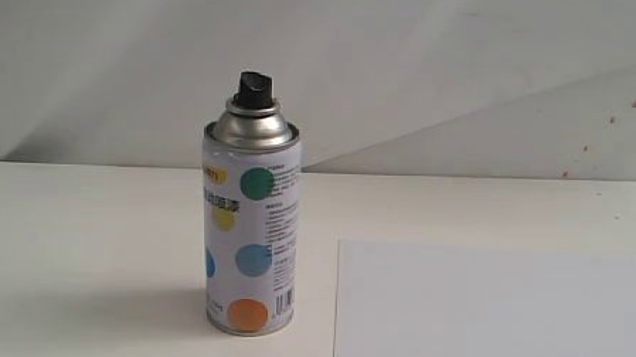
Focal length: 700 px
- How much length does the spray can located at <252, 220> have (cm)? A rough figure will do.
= 17
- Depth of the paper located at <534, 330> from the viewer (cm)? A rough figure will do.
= 48
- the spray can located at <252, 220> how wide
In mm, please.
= 58
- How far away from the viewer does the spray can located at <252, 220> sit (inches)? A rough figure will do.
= 17
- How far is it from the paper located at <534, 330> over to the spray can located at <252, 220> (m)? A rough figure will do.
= 0.21
